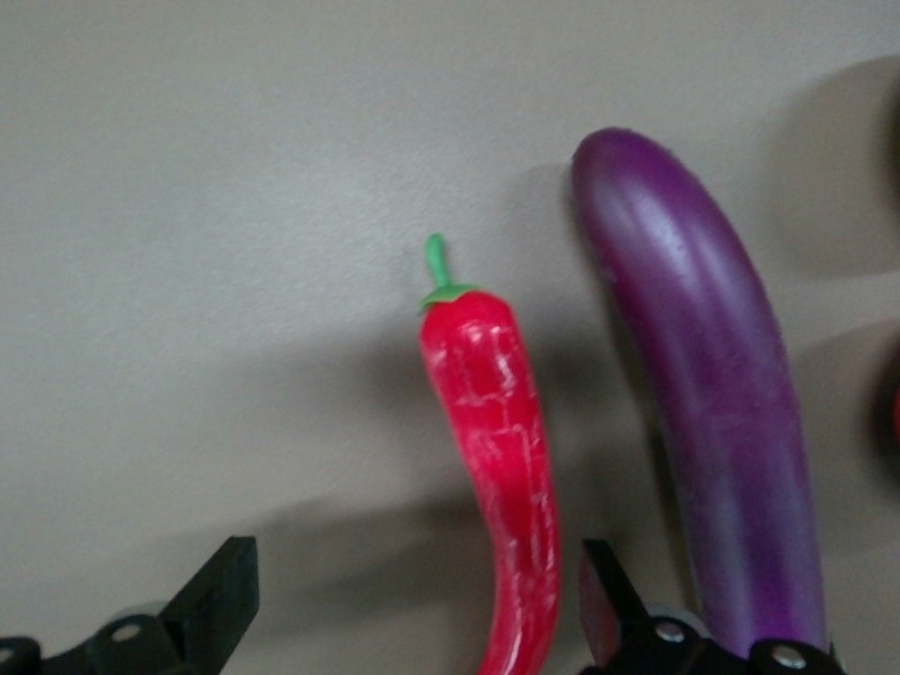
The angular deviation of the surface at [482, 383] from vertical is 88°.
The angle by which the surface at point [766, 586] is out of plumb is 79°.
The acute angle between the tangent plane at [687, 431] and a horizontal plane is 52°.
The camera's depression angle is 85°.
